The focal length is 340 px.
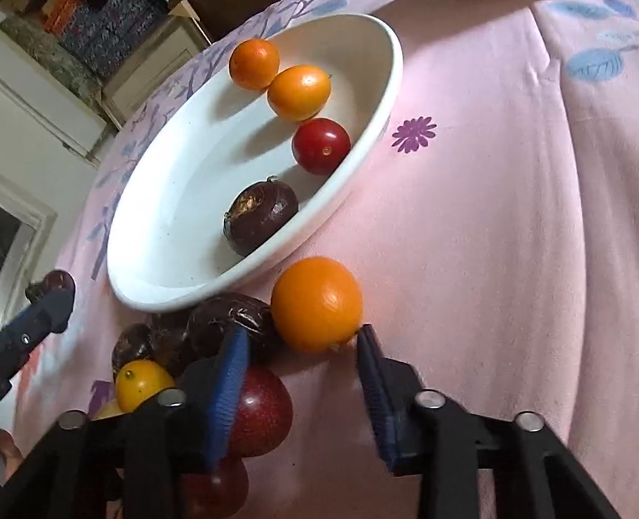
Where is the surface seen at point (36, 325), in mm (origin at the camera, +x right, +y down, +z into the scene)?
(-155, 39, 140)

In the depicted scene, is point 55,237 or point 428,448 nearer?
point 428,448

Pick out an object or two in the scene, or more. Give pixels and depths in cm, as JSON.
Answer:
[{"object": "large orange", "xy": [316, 304], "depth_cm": 11.4}, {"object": "pink tablecloth", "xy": [552, 258], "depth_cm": 10.1}]

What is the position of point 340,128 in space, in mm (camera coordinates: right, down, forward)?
(10, -61, 154)

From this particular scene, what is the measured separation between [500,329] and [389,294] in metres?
0.047

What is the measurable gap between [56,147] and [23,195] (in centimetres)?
25.9

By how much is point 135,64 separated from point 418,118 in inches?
52.71

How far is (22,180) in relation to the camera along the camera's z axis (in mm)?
959

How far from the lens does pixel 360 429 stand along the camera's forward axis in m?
0.115

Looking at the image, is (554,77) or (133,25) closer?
(554,77)

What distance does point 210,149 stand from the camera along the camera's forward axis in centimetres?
27.6

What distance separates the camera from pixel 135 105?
1.184m

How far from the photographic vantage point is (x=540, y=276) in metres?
0.102

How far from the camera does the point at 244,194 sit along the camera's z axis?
0.168 m

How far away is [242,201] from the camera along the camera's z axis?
165 millimetres

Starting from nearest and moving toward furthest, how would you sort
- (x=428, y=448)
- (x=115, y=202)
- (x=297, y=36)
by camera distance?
(x=428, y=448) < (x=297, y=36) < (x=115, y=202)

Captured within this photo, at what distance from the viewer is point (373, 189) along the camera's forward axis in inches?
6.43

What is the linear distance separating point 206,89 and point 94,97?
55.95 inches
